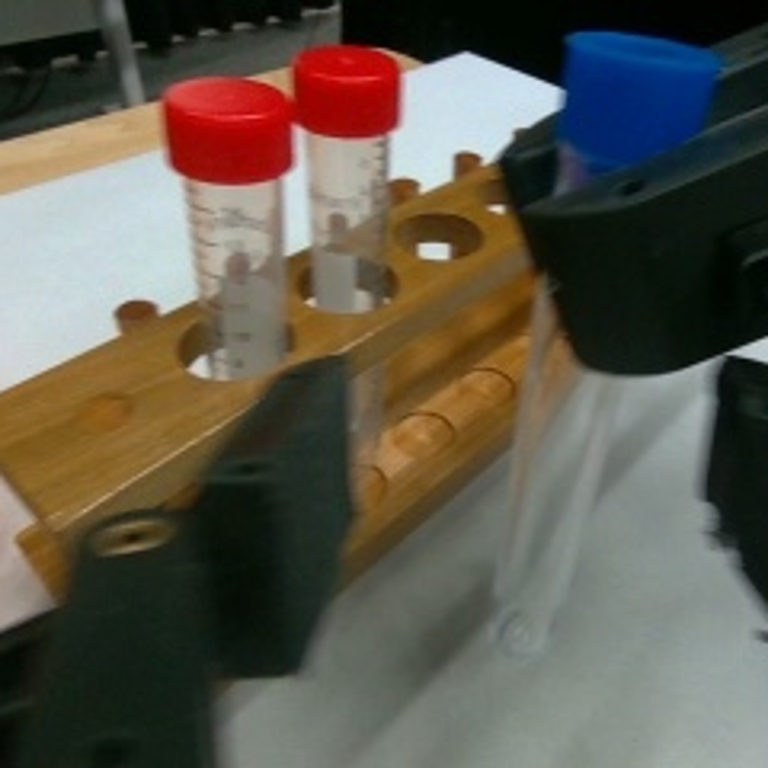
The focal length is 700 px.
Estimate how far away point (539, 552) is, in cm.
12.2
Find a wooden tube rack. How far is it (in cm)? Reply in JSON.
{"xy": [97, 436], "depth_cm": 11.8}
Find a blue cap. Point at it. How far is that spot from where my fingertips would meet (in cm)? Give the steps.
Where the fingertips would meet: pixel (526, 431), depth ≈ 11.4 cm
Blue cap: pixel (638, 81), depth ≈ 7.1 cm
Forward = object depth - fingertip depth = 7.1 - 11.4 = -4.3 cm
Right of the fingertips ≈ 0.8 cm
Down from the fingertips ≈ -3.9 cm
Total distance = √(forward² + right² + down²) = √((-4.3)² + 0.8² + (-3.9)²) = 5.9 cm
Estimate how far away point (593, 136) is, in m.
0.076
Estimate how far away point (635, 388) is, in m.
0.266
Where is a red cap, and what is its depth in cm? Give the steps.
Position in the image: (228, 113)
Edges: (168, 131), (289, 131)
Size in pixels = 289 - 168 = 121 px
Physical size ≈ 1.9 cm
Distance from the camera = focal length · physical size / size in pixels = 700 · 1.9 / 121 = 11.0 cm
